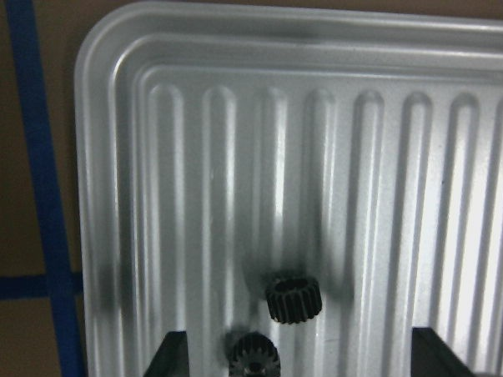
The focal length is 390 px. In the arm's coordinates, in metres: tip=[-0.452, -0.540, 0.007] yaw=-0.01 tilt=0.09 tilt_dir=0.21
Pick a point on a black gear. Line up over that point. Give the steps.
Black gear: at (291, 299)
Spot straight below the gripper: (291, 325)
Gap right in the image ≈ -0.002 m
Gap up in the image ≈ 0.019 m
Image right, in the arm's axes = (cos(yaw), sin(yaw)) = (cos(-0.01), sin(-0.01)) = (1.000, -0.010)
Image up, in the arm's axes = (-sin(yaw), cos(yaw)) = (0.010, 1.000)
Move = gap right × image right + gap up × image up = -0.002 × (1.000, -0.010) + 0.019 × (0.010, 1.000) = (-0.002, 0.019) m
New position = tip + move = (-0.452, -0.540) + (-0.002, 0.019) = (-0.454, -0.521) m
Length of the move = √((-0.002)² + 0.019²) = 0.019 m
Lined up before moving (within 0.02 m)? 0.019 < 0.02, so yes
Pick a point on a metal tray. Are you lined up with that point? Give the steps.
Metal tray: at (467, 166)
Spot straight below the gripper: (291, 325)
Gap right in the image ≈ 0.079 m
Gap up in the image ≈ 0.070 m
Image right, in the arm's axes = (cos(yaw), sin(yaw)) = (cos(-0.01), sin(-0.01)) = (1.000, -0.010)
Image up, in the arm's axes = (-sin(yaw), cos(yaw)) = (0.010, 1.000)
Move = gap right × image right + gap up × image up = 0.079 × (1.000, -0.010) + 0.070 × (0.010, 1.000) = (0.080, 0.069) m
New position = tip + move = (-0.452, -0.540) + (0.080, 0.069) = (-0.372, -0.471) m
Length of the move = √(0.080² + 0.069²) = 0.106 m
Lined up (within 0.02 m)? 0.106 ≥ 0.02, so no
